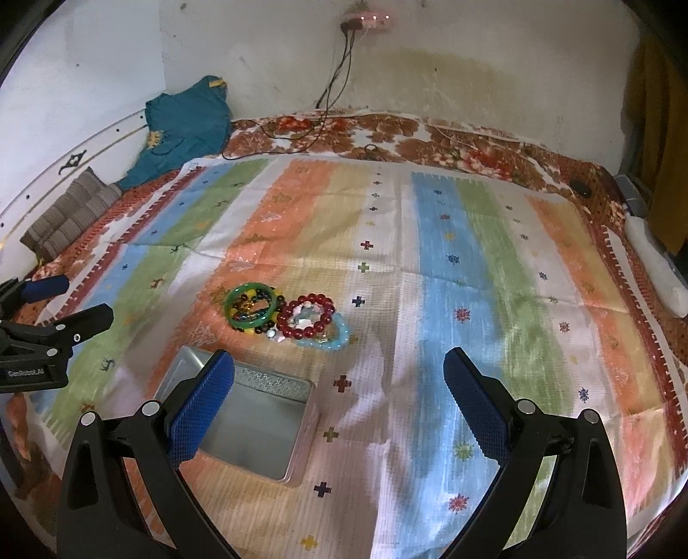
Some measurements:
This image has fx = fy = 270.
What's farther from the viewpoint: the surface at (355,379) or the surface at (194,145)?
surface at (194,145)
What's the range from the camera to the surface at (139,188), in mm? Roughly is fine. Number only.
642
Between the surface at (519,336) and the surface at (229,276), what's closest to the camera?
surface at (519,336)
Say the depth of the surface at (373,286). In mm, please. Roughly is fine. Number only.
360
